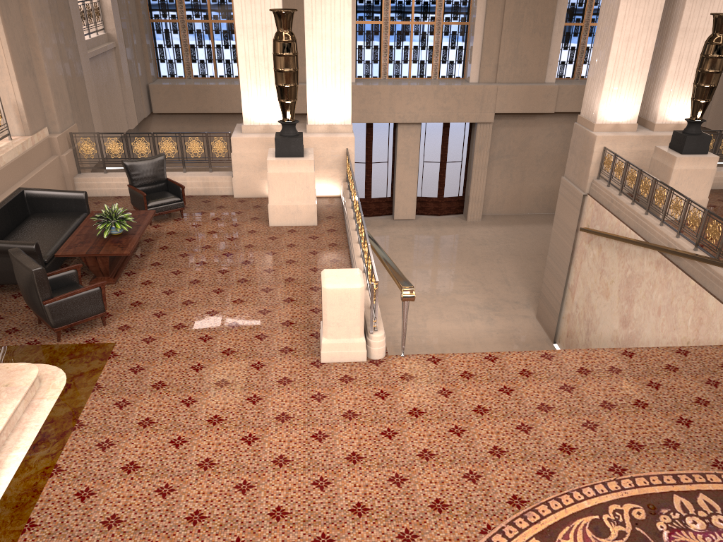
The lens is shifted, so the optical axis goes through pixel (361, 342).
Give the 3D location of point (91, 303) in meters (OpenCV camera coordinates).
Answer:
(-2.74, -0.40, 6.31)

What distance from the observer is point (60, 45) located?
10.1 metres

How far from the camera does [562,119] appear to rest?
17.2 meters

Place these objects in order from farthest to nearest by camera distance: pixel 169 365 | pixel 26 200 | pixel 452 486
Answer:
1. pixel 26 200
2. pixel 169 365
3. pixel 452 486

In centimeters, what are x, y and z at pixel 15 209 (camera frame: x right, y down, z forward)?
(-443, -171, 797)

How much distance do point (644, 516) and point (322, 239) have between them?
18.6 feet

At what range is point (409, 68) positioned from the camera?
16.5m

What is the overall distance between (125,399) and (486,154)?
13.9m

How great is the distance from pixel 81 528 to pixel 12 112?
284 inches

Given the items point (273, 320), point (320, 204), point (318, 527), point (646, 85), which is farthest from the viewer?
point (646, 85)

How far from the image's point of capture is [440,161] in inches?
682

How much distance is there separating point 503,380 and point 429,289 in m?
8.44

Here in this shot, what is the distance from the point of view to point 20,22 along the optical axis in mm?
8858

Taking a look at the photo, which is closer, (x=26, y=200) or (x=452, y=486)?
(x=452, y=486)

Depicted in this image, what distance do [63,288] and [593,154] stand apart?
27.3ft

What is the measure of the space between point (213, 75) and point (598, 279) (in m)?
11.4

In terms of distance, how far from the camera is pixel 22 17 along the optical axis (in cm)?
890

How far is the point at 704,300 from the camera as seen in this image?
7.50 metres

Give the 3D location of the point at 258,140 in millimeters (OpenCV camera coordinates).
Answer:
(-1623, -3165, 9763)

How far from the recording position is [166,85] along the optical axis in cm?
1541

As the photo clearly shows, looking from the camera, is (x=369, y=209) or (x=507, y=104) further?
(x=369, y=209)

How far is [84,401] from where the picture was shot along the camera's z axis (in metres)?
5.43

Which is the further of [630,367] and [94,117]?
[94,117]
